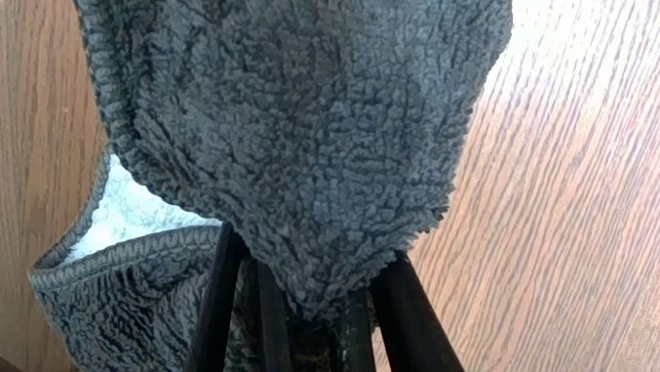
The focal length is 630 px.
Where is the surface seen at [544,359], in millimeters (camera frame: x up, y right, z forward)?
(-138, 167, 513)

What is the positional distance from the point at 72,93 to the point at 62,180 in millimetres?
64

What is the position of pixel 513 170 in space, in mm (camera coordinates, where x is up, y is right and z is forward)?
(10, 126, 458)

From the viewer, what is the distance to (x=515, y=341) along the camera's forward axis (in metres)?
0.505

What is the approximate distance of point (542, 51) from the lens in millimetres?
433

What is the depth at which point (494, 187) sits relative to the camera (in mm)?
461

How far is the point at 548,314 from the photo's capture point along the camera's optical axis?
0.500 m

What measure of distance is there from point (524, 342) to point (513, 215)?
0.358 feet

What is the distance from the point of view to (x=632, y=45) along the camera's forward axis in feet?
1.435

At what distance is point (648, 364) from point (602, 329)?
54 millimetres

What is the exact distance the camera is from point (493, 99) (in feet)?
1.445

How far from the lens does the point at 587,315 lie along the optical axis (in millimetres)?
503

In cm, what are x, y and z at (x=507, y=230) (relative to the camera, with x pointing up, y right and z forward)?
(-3.3, 12.6, 47.3)

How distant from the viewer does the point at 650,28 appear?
0.435 meters

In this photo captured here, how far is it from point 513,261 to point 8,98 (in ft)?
1.242

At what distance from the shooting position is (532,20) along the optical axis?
425 millimetres
